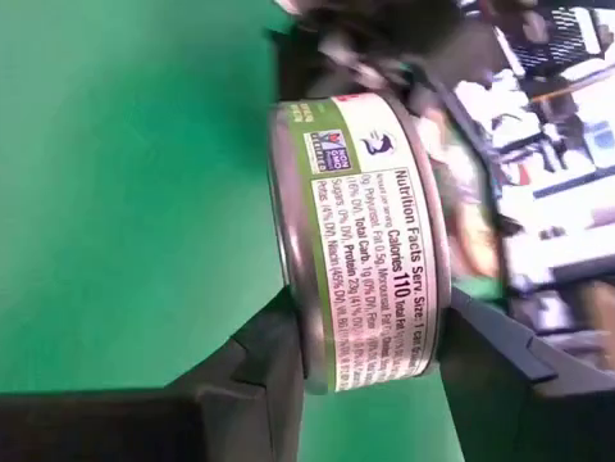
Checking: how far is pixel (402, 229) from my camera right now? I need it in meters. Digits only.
0.085
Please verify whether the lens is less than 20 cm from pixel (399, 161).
yes
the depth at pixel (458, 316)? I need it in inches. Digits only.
3.3
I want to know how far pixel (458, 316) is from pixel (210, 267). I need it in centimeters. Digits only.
15.5
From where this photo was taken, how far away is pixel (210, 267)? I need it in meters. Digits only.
0.216
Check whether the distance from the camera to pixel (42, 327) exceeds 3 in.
yes
